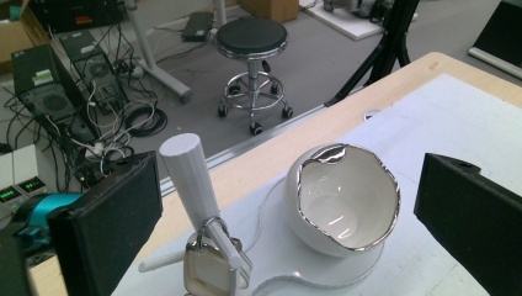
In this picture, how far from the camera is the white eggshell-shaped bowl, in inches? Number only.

14.3

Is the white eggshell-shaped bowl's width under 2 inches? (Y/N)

N

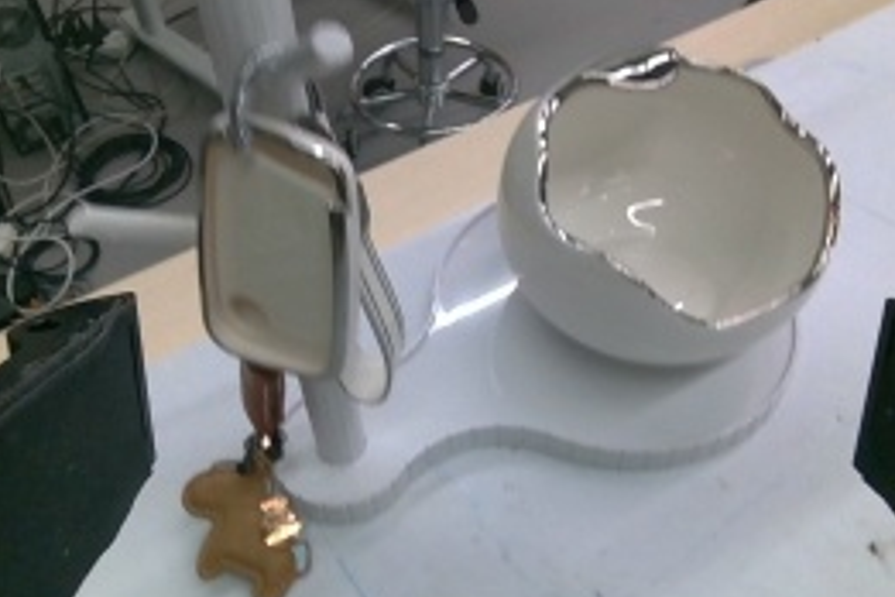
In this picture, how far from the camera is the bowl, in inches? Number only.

13.7

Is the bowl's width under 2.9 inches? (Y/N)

N

